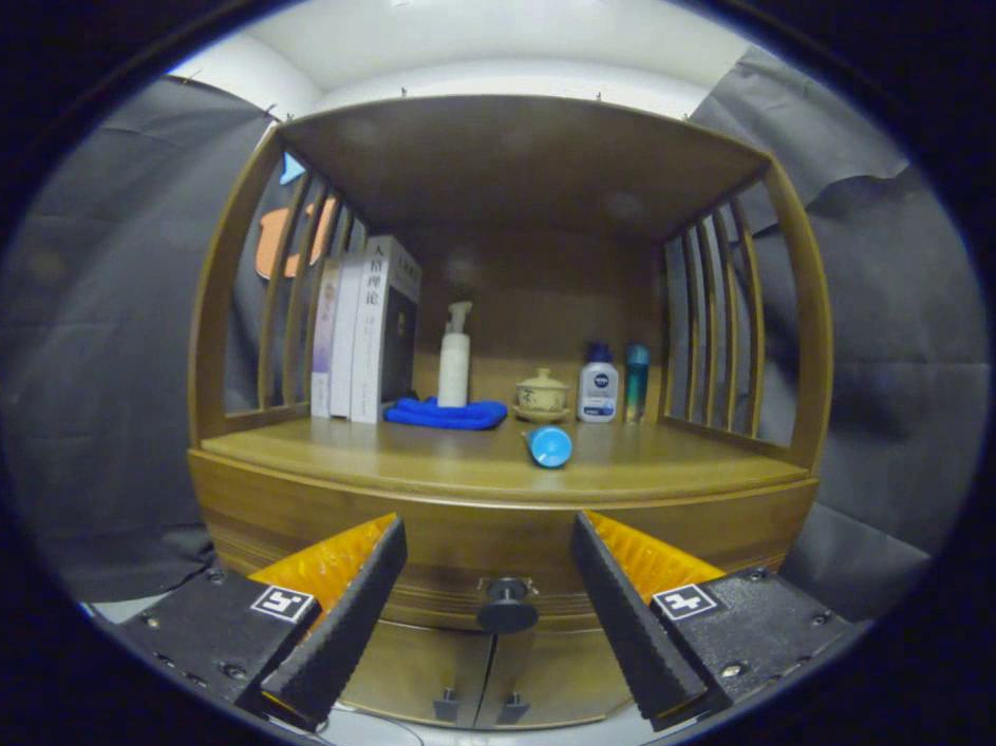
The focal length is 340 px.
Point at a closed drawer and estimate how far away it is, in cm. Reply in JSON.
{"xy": [492, 565], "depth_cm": 18.8}
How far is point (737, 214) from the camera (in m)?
0.286
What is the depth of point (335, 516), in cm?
19.4
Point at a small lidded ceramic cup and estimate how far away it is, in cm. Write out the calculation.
Position in the image: (542, 396)
Edges: (515, 395), (567, 395)
Apparent size = 567 - 515 = 52 px
Actual size: about 7.4 cm
Depth = focal length * actual size / apparent size = 340 * 7.4 / 52 = 48.4 cm
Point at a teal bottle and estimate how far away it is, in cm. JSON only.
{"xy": [637, 382], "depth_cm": 51.3}
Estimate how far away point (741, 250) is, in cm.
29.6
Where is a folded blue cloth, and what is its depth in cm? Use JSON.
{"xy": [446, 414], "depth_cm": 42.1}
